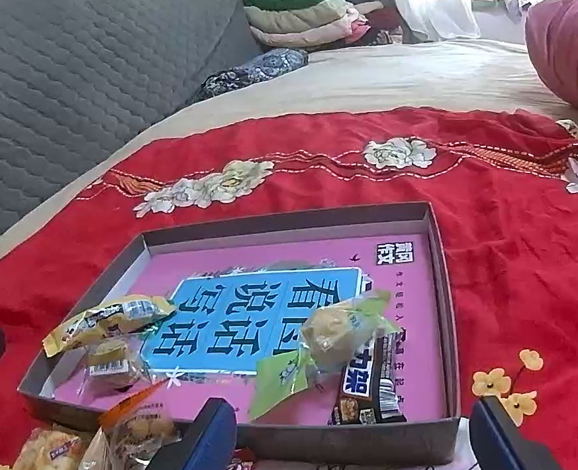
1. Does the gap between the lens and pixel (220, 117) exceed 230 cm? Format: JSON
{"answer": false}
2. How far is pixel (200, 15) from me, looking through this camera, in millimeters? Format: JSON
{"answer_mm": 1394}
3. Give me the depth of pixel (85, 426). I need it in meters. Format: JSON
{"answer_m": 0.226}
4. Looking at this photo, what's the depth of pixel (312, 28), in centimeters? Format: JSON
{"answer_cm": 174.8}
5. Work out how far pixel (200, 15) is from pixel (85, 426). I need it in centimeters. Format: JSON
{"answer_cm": 153.7}
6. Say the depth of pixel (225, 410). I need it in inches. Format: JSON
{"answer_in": 4.2}
